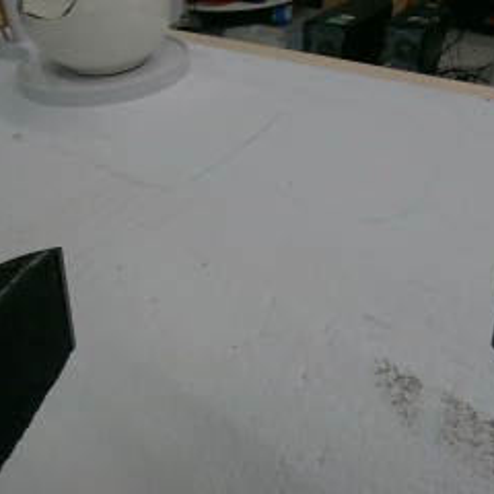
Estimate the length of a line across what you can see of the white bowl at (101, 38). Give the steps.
Actual span ≈ 11.2 cm
Edges: (31, 38), (163, 38)
Span in pixels = 163 − 31 = 132 px
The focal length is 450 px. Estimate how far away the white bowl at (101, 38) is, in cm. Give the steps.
Depth = focal length × actual span / span in pixels = 450 × 11.2 / 132 = 38.2 cm
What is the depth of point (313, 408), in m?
0.170
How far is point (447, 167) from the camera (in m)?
0.290
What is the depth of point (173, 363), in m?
0.188
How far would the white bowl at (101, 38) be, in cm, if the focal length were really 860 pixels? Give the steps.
Depth = focal length × actual span / span in pixels = 860 × 11.2 / 132 = 73.0 cm
